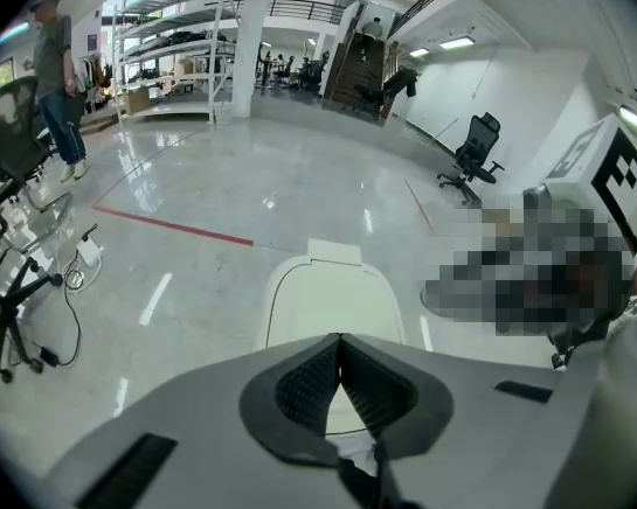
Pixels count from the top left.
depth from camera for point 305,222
Roughly 36.9in from the viewpoint.
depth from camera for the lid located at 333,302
Roughly 9.9in from the viewpoint.
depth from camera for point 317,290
Roughly 10.1in from the viewpoint.
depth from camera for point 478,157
Roughly 64.2in from the viewpoint.
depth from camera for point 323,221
Roughly 38.2in from the viewpoint.
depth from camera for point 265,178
Roughly 44.6in from the viewpoint.
